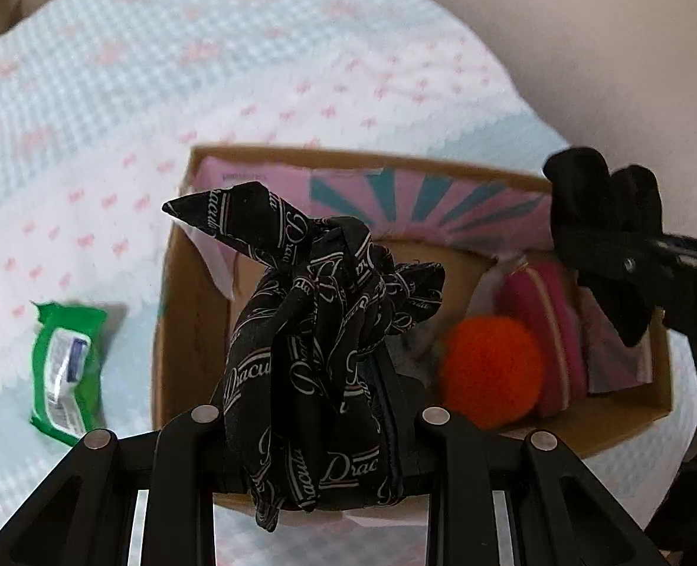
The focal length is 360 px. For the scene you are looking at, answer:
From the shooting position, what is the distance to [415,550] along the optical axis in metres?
0.209

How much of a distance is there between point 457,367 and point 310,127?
0.754 ft

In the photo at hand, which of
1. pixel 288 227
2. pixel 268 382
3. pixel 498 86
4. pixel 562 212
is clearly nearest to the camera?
pixel 268 382

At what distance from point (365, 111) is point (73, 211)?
278mm

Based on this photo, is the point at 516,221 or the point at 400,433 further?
the point at 516,221

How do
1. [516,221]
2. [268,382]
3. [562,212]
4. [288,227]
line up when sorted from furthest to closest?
[516,221], [562,212], [288,227], [268,382]

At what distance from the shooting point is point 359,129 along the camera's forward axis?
30.4cm

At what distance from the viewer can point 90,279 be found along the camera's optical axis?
0.760 ft

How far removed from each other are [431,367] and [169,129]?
287mm

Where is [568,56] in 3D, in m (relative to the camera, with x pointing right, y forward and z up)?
(0.346, 0.400, 0.333)

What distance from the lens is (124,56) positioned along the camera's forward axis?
0.286m

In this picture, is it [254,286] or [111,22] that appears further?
[111,22]

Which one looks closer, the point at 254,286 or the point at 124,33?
the point at 254,286

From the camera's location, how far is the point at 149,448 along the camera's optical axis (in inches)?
2.70

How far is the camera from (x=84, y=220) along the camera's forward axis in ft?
0.794

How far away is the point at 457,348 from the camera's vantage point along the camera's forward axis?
20.2cm

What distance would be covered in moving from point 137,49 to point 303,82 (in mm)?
199

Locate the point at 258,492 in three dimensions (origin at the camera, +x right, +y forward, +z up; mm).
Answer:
(-19, 69, -47)

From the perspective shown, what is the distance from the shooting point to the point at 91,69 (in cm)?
27.4

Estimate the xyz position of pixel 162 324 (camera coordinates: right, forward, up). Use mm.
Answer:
(-81, 145, -19)

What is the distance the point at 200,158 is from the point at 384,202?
11.1cm

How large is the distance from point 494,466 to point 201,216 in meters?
0.092

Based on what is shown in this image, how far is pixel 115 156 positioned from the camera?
261 mm
